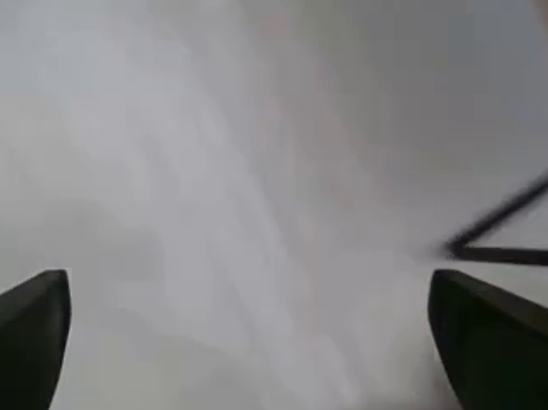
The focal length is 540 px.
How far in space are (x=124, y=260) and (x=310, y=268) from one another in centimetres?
11.8

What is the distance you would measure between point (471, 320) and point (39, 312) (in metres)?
0.07

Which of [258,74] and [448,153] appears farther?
[448,153]

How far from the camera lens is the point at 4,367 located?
71 millimetres

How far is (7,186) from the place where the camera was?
28.5 centimetres

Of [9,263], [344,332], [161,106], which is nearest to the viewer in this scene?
[9,263]

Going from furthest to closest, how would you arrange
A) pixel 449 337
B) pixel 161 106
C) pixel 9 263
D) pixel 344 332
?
1. pixel 344 332
2. pixel 161 106
3. pixel 9 263
4. pixel 449 337

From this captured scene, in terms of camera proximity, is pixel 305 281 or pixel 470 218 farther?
pixel 470 218

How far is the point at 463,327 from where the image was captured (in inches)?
3.96

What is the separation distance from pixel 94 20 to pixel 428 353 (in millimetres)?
303

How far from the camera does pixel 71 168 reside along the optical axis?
0.979 feet

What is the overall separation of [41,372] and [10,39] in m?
0.26

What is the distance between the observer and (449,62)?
0.40 meters

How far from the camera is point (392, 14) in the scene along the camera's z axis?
380 millimetres

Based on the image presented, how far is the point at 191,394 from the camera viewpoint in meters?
0.32

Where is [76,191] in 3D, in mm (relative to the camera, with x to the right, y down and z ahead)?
(-113, -8, 299)

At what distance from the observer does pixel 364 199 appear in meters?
0.37

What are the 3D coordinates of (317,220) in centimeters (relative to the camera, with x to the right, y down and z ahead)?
(2.7, 1.0, 35.4)

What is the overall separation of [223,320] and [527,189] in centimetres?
24.3

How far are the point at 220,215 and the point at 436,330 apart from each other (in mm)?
230

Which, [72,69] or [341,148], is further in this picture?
[341,148]

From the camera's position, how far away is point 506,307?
0.296 feet

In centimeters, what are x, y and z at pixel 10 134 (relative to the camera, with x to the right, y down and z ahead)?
(-14.7, -3.9, 28.7)
